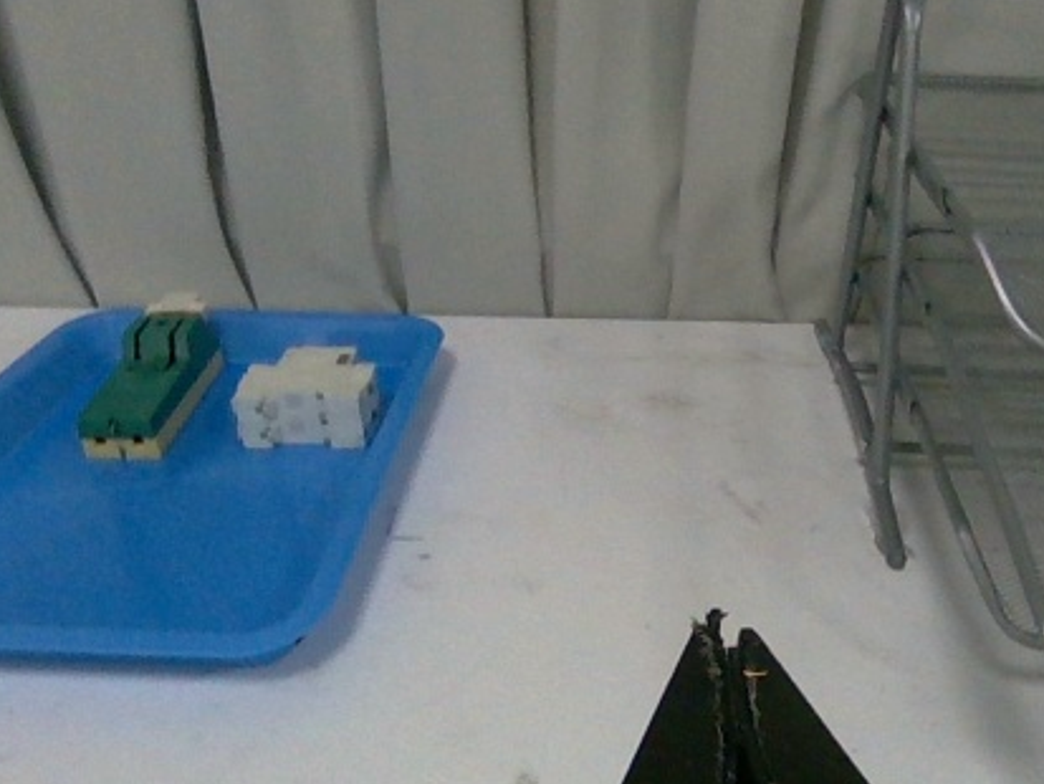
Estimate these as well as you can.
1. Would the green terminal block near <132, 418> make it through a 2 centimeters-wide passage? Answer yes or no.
No
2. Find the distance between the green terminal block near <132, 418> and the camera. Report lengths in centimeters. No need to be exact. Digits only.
59
